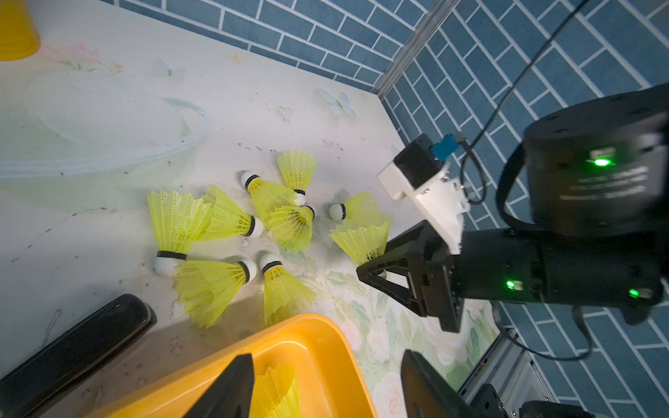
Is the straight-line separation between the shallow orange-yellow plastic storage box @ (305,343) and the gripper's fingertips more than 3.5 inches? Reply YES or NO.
YES.
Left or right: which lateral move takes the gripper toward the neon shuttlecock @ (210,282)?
Left.
